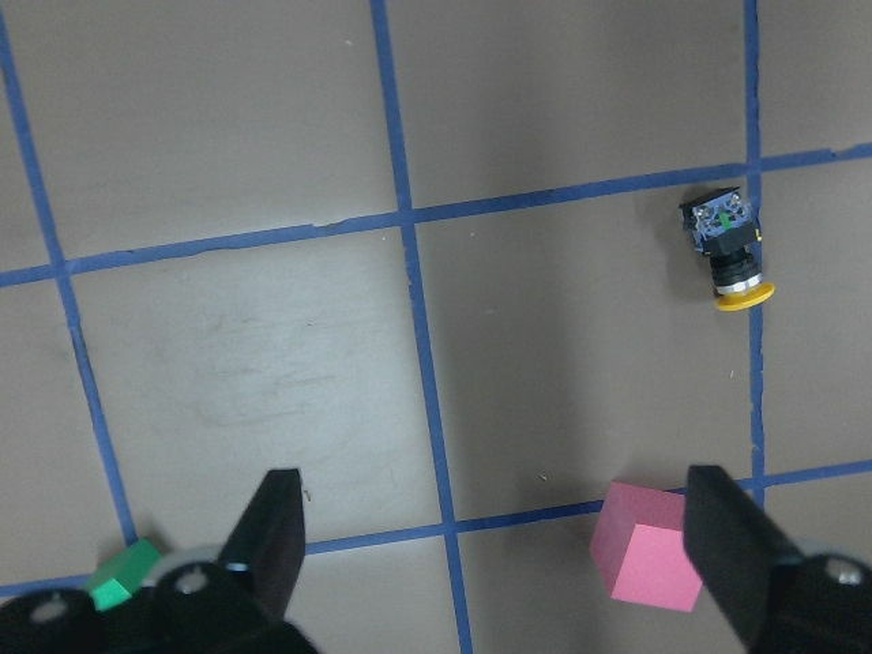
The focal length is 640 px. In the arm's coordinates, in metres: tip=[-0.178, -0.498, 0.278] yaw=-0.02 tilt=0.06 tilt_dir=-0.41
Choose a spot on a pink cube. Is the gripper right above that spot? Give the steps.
Pink cube: pixel (636, 548)
Spot straight below the gripper: (451, 286)
Offset right in the image: about 0.120 m
Offset up in the image: about -0.174 m
Image right, in the arm's axes = (cos(yaw), sin(yaw)) = (cos(-0.02), sin(-0.02)) = (1.000, -0.020)
Image up, in the arm's axes = (-sin(yaw), cos(yaw)) = (0.020, 1.000)
Move = offset right * image right + offset up * image up = 0.120 * (1.000, -0.020) + (-0.174) * (0.020, 1.000) = (0.117, -0.176) m
Goal = tip + move = (-0.178, -0.498) + (0.117, -0.176) = (-0.061, -0.674) m
Distance to move = sqrt(0.117^2 + (-0.176)^2) = 0.211 m
Lined up (within 0.02 m)? 0.211 >= 0.02, so no
